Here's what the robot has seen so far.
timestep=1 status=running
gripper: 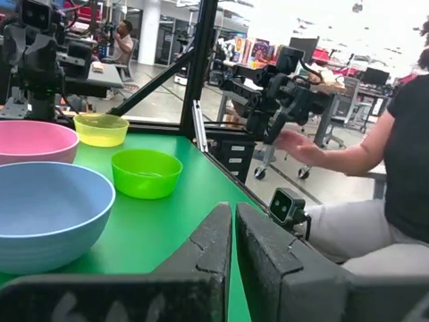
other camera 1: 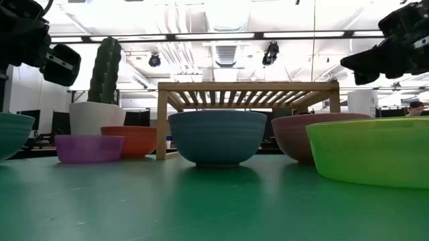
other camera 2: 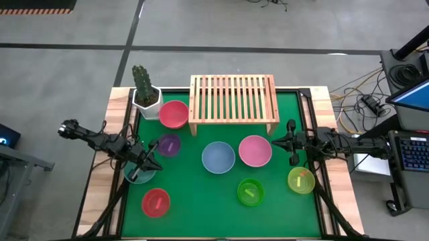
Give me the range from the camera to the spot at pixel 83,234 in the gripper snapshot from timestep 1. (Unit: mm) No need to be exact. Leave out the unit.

260

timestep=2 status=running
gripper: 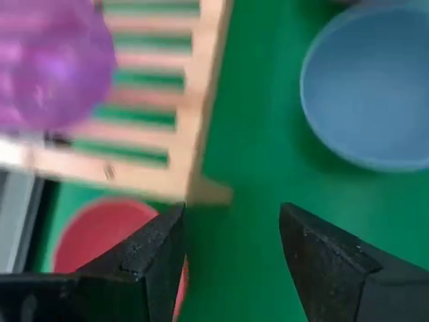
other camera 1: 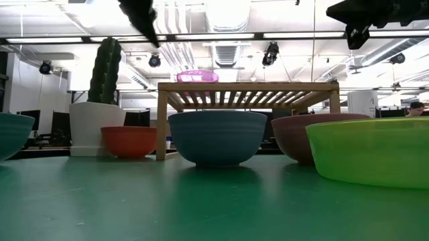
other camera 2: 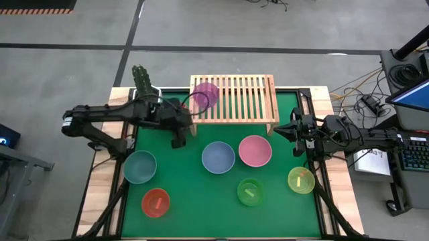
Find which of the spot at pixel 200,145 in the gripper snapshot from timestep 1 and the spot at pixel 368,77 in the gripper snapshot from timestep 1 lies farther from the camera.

spot at pixel 368,77 in the gripper snapshot from timestep 1

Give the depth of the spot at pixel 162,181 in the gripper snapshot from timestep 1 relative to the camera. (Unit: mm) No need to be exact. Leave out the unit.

444

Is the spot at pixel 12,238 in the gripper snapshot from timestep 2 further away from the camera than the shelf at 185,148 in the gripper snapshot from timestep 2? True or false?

true

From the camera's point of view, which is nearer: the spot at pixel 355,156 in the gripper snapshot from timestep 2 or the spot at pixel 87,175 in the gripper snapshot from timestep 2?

spot at pixel 87,175 in the gripper snapshot from timestep 2

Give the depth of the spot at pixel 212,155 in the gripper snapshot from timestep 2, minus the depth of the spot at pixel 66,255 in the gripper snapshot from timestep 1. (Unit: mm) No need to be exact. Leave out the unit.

103

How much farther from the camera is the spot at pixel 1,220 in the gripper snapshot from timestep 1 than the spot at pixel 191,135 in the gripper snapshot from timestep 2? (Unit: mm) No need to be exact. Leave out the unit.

130

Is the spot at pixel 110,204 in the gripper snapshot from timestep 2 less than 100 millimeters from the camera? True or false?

false

